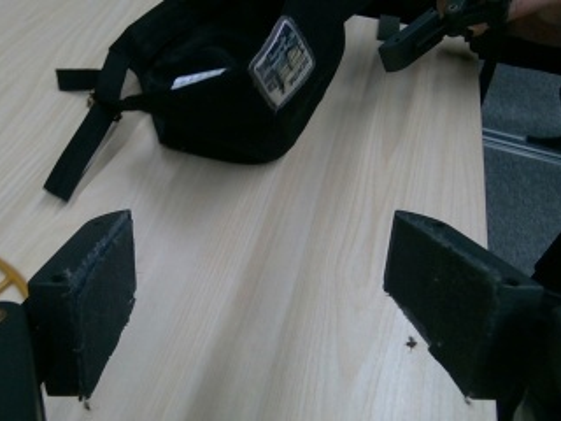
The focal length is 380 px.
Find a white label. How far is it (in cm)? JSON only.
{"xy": [283, 64], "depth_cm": 17.7}
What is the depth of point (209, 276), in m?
0.218
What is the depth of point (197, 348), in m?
0.194
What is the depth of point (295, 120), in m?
0.257
